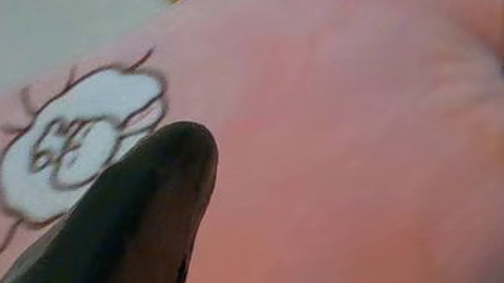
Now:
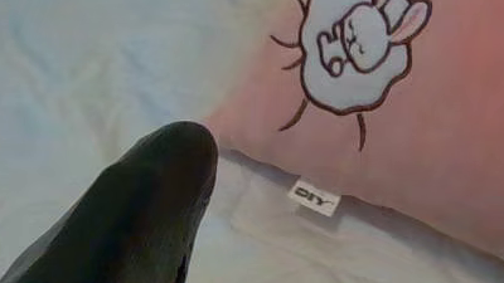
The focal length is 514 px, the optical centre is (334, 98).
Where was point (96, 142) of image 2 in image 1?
hidden
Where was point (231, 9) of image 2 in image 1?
hidden
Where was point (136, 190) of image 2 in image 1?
on the gripper
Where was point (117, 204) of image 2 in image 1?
on the gripper
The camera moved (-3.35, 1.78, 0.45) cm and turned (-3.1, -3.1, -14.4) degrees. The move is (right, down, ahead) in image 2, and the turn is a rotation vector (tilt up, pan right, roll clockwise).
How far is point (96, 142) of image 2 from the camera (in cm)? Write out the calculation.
Match in image 1: hidden, so can't triangulate
Estimated depth ≈ 35.1 cm
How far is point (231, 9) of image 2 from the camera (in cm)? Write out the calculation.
Match in image 1: hidden, so can't triangulate
Estimated depth ≈ 46.5 cm
